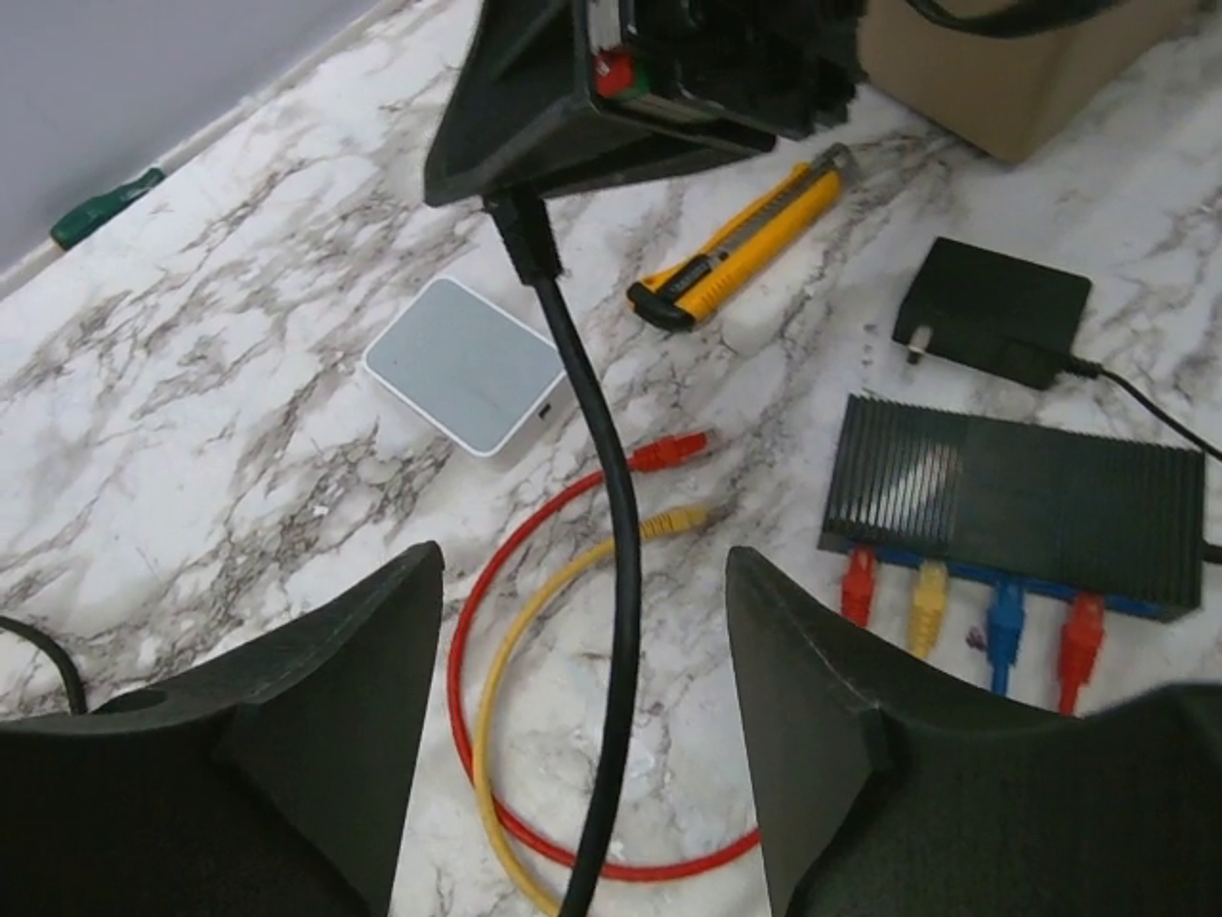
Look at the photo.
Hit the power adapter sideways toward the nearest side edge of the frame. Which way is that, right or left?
right
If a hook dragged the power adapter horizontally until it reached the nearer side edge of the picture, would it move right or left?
right
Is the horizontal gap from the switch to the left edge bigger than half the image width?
yes
